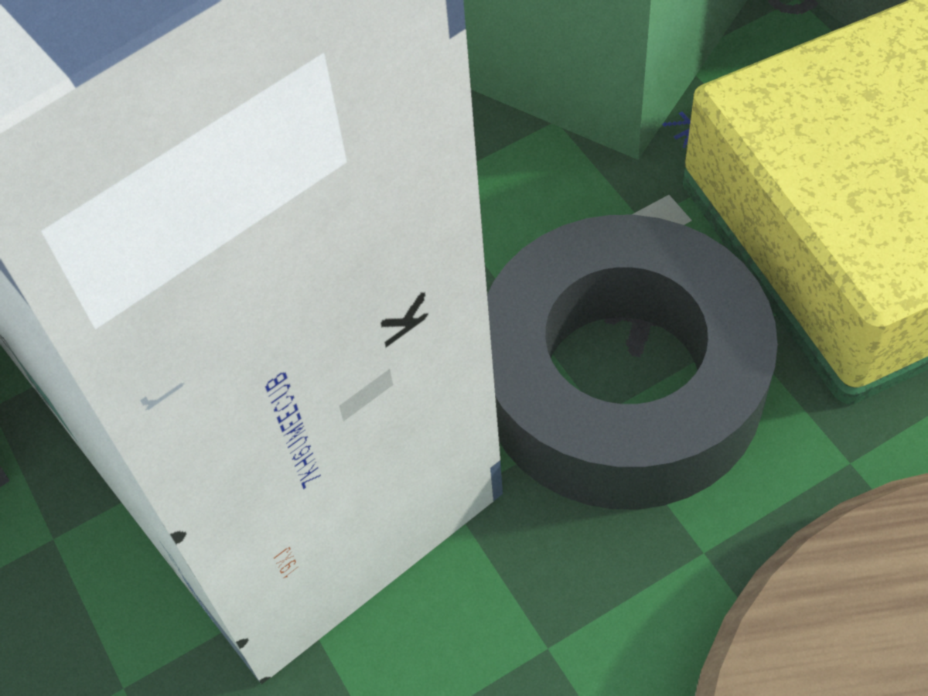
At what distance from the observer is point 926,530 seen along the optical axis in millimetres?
244

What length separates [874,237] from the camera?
25.6cm

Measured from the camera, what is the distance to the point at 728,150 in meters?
0.274

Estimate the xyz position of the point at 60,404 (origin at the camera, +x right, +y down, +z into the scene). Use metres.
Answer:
(-0.068, 0.009, 0.225)

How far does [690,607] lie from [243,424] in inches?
4.27

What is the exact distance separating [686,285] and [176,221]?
0.144m

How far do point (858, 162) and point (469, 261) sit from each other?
107 millimetres

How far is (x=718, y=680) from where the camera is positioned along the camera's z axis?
232mm

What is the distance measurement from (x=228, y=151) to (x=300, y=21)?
0.016m

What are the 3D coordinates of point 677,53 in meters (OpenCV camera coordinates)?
(0.048, -0.066, 0.302)

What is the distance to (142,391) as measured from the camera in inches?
6.43

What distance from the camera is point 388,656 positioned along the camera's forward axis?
25.2 centimetres

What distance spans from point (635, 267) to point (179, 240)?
14.0cm

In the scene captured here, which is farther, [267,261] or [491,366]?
[491,366]

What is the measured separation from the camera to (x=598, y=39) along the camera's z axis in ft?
0.938

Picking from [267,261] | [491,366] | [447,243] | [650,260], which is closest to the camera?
[267,261]

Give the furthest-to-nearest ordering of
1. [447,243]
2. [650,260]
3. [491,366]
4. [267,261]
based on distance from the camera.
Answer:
[650,260] > [491,366] > [447,243] > [267,261]

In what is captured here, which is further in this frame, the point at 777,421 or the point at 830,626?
the point at 777,421

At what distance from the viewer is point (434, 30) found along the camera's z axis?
154 millimetres

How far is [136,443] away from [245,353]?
0.018m

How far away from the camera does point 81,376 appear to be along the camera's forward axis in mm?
153

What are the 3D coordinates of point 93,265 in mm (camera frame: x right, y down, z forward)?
(-39, -9, 142)
